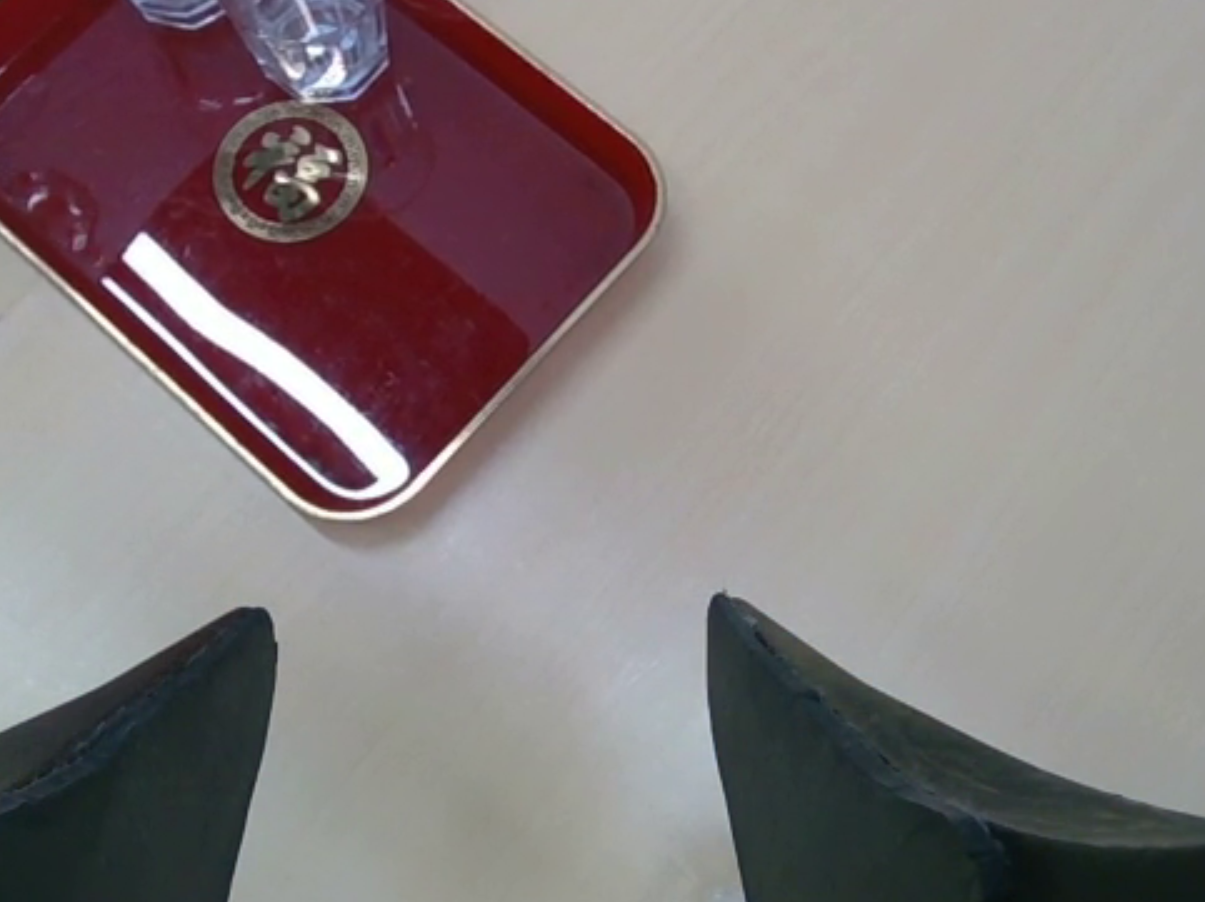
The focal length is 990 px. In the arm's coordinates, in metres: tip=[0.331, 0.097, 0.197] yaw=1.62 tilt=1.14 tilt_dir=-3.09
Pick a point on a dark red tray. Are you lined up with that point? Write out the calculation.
Dark red tray: at (348, 353)
Going straight down, the gripper lands at: (515, 700)
Error right in the picture ≈ -0.054 m
Error up in the picture ≈ 0.116 m
Picture right, in the arm's axes = (cos(yaw), sin(yaw)) = (cos(1.62), sin(1.62)) = (-0.049, 0.999)
Picture up, in the arm's axes = (-sin(yaw), cos(yaw)) = (-0.999, -0.049)
Move = error right × picture right + error up × picture up = -0.054 × (-0.049, 0.999) + 0.116 × (-0.999, -0.049) = (-0.113, -0.060) m
Goal = tip + move = (0.331, 0.097) + (-0.113, -0.060) = (0.218, 0.037) m
Length of the move = √((-0.113)² + (-0.060)²) = 0.128 m
Lined up (within 0.02 m)? 0.128 ≥ 0.02, so no
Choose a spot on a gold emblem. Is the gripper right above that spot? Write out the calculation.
Gold emblem: at (293, 166)
Going straight down, the gripper lands at: (515, 700)
Error right in the picture ≈ -0.076 m
Error up in the picture ≈ 0.187 m
Picture right, in the arm's axes = (cos(yaw), sin(yaw)) = (cos(1.62), sin(1.62)) = (-0.049, 0.999)
Picture up, in the arm's axes = (-sin(yaw), cos(yaw)) = (-0.999, -0.049)
Move = error right × picture right + error up × picture up = -0.076 × (-0.049, 0.999) + 0.187 × (-0.999, -0.049) = (-0.183, -0.085) m
Goal = tip + move = (0.331, 0.097) + (-0.183, -0.085) = (0.148, 0.012) m
Length of the move = √((-0.183)² + (-0.085)²) = 0.202 m
Lined up (within 0.02 m)? 0.202 ≥ 0.02, so no
